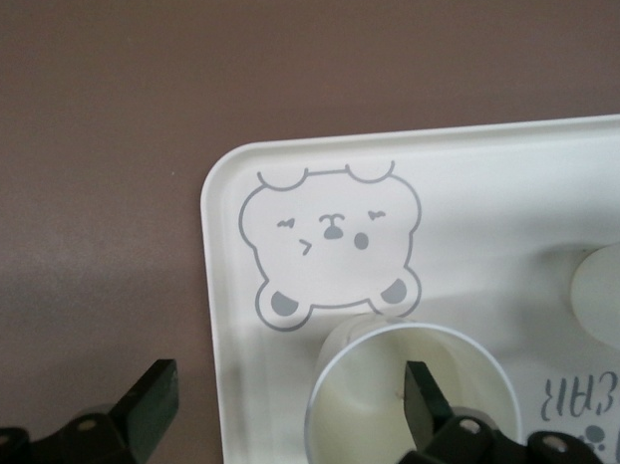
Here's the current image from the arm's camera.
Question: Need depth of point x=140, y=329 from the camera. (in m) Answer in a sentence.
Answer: The camera depth at point x=140, y=329 is 0.215 m.

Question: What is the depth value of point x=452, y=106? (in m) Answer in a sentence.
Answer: From where the picture was taken, point x=452, y=106 is about 0.230 m away.

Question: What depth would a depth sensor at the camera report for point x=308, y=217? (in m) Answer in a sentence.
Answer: The distance between the lens and point x=308, y=217 is 0.219 m.

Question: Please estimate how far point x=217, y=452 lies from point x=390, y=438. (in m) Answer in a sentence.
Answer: A straight line from point x=217, y=452 to point x=390, y=438 would be 0.095 m long.

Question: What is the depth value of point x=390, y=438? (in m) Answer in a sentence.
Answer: The range from the camera to point x=390, y=438 is 0.205 m.

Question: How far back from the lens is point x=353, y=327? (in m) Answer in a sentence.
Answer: The camera sees point x=353, y=327 at a depth of 0.201 m.

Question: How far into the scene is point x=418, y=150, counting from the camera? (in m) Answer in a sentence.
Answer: The camera is separated from point x=418, y=150 by 0.224 m.

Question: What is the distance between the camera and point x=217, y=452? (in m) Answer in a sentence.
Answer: Point x=217, y=452 lies at roughly 0.213 m from the camera.

